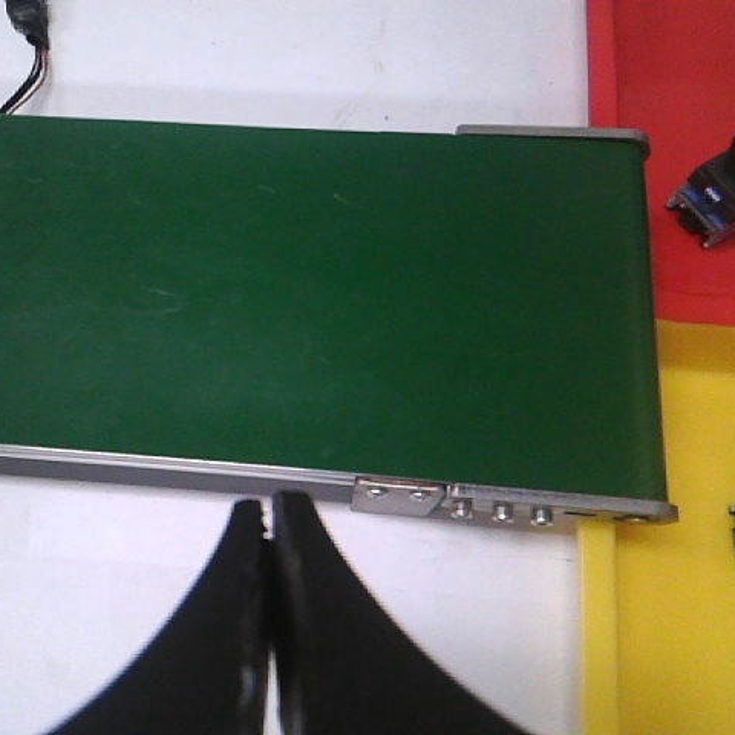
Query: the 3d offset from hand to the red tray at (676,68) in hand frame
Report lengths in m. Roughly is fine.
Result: It needs 0.22 m to the right, 0.07 m up and 0.34 m forward.
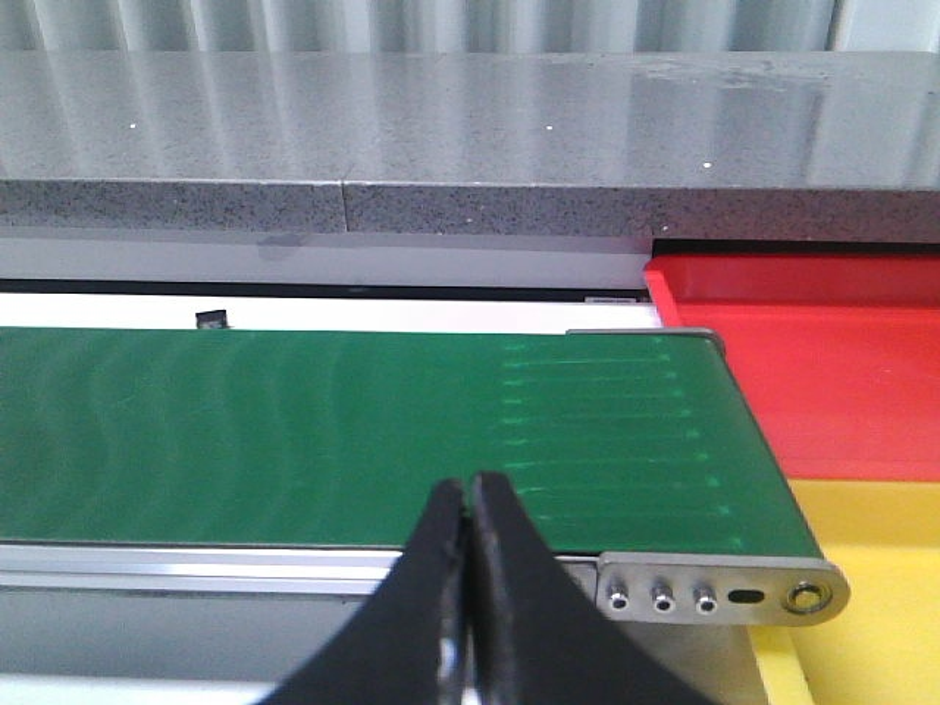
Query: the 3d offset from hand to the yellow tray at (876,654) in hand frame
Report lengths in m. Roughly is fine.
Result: It needs 0.16 m to the right, 0.14 m down and 0.12 m forward.
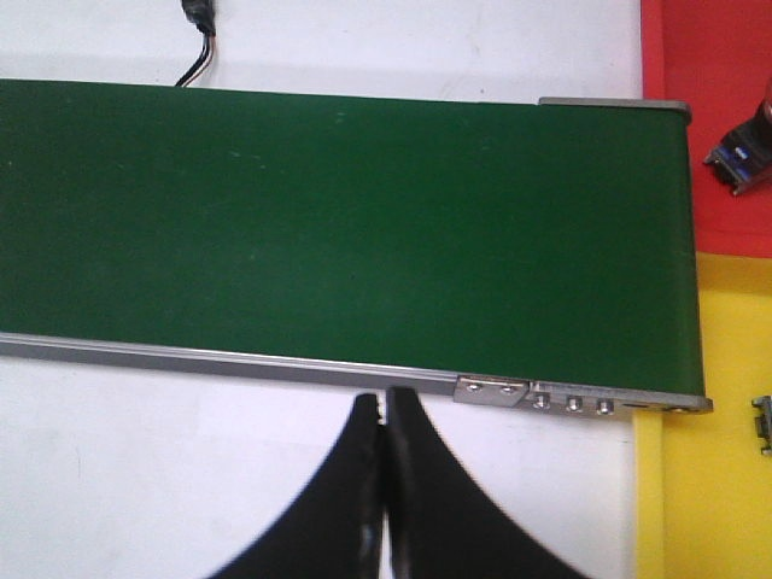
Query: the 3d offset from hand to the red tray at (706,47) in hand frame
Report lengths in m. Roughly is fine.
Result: It needs 0.22 m to the right, 0.07 m up and 0.34 m forward.
